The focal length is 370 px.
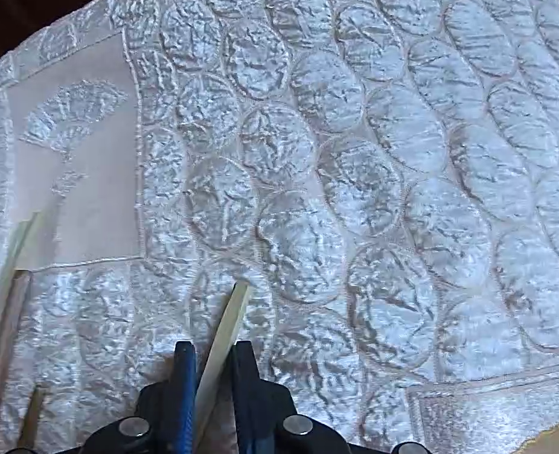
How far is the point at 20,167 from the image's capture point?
18.8 cm

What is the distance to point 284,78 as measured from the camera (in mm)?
163

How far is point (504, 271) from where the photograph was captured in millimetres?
112

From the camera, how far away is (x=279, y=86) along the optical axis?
6.41 inches

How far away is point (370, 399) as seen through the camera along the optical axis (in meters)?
0.103

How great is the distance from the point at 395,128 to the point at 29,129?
0.207 m

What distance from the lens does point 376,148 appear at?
144 mm

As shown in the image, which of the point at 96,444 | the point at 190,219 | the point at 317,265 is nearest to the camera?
the point at 96,444

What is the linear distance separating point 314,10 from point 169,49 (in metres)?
0.076

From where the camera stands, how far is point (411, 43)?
0.503ft

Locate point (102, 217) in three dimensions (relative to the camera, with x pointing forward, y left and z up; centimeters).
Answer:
(16.0, 8.2, 0.5)

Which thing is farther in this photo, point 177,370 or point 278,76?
point 278,76

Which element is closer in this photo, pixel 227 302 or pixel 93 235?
pixel 227 302

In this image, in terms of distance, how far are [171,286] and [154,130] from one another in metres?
0.081

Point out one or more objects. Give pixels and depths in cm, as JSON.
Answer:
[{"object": "quilted white cloth", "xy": [383, 133], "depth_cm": 14.6}, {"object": "pale chopstick", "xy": [226, 332], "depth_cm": 12.2}]

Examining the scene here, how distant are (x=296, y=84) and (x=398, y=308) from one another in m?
0.106

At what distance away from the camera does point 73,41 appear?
0.586 feet

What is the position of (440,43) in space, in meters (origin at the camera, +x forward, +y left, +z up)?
(0.150, -0.080, 0.086)
